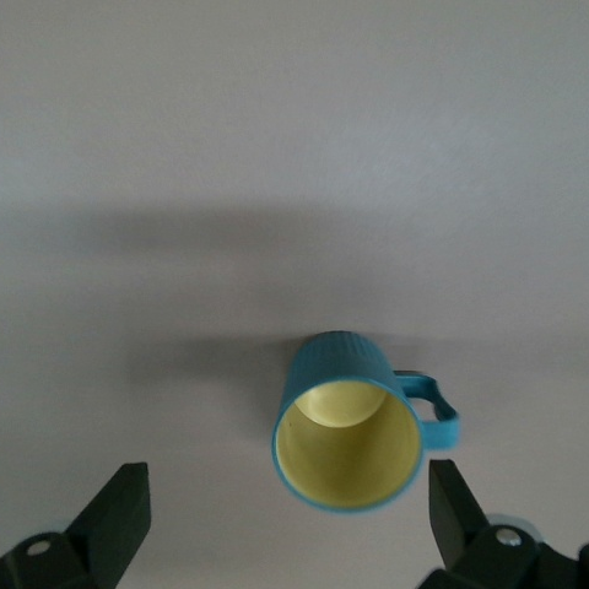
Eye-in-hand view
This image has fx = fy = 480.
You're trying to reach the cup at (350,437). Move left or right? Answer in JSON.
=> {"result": "right"}
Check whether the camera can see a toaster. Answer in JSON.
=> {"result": false}
